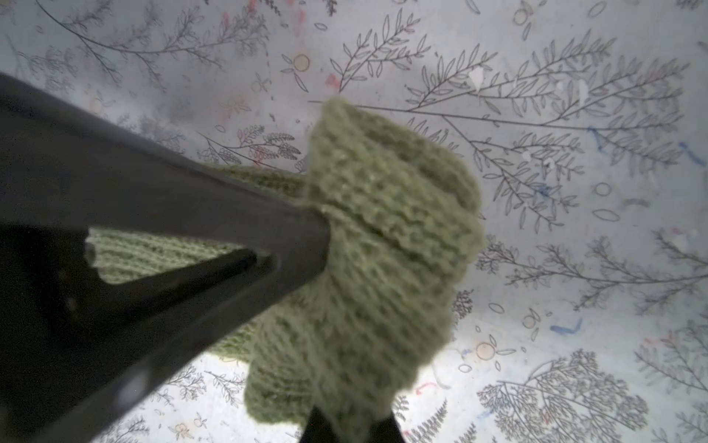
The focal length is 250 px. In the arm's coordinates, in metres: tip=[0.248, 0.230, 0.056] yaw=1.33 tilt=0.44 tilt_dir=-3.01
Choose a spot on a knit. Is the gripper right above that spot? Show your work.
Knit: pixel (337, 346)
Where the gripper would land: (365, 314)
Error right in the image ~ 0.002 m
Error up in the image ~ 0.024 m, ignoring height (the point only appears below the landing spot because of the viewpoint)
Image right, in the arm's axes = (cos(yaw), sin(yaw)) = (cos(1.33), sin(1.33)) = (0.238, 0.971)
Image up, in the arm's axes = (-sin(yaw), cos(yaw)) = (-0.971, 0.238)
Move = error right * image right + error up * image up = 0.002 * (0.238, 0.971) + 0.024 * (-0.971, 0.238) = (-0.023, 0.008) m
Goal = tip + move = (0.248, 0.230) + (-0.023, 0.008) = (0.225, 0.238) m
Length of the move = sqrt((-0.023)**2 + 0.008**2) = 0.024 m
Lined up (within 0.02 m)? 0.024 >= 0.02, so no
